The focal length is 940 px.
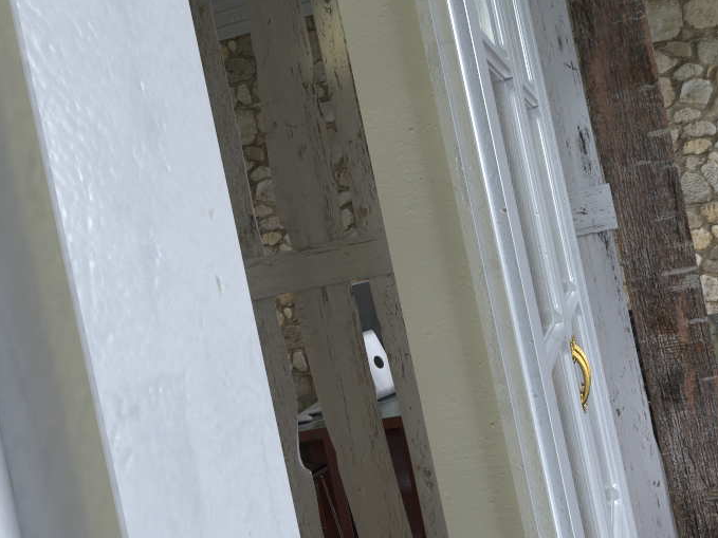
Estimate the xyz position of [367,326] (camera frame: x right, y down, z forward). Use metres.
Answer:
(0.04, 0.24, 3.95)

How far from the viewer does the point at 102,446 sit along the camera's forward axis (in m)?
0.20

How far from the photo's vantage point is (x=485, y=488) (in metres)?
1.00

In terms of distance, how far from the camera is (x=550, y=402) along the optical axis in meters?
1.01

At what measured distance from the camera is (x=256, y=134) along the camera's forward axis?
18.8 ft

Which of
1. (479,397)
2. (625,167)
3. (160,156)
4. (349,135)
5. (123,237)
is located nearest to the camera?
(123,237)

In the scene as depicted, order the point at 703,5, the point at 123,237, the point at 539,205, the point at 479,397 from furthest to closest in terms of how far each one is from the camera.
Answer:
the point at 703,5 → the point at 539,205 → the point at 479,397 → the point at 123,237

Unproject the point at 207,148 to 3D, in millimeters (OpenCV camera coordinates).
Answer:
(-46, -36, 281)

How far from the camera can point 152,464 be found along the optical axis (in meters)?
0.22

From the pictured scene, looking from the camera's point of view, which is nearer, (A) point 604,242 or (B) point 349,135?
(A) point 604,242

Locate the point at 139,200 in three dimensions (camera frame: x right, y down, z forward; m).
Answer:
(-0.06, -0.02, 0.23)

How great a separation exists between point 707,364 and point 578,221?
0.48 meters

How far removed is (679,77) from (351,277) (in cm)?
317

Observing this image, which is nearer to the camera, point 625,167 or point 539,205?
point 539,205

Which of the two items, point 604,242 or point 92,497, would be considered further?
point 604,242

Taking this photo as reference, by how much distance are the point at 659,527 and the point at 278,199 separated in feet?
4.43

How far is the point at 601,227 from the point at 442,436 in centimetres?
154

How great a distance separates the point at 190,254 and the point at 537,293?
1.15 meters

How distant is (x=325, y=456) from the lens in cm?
439

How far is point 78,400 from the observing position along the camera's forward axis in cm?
20

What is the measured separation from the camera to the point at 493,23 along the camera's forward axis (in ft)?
4.95

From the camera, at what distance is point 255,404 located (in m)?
0.28

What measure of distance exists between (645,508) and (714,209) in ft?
9.81
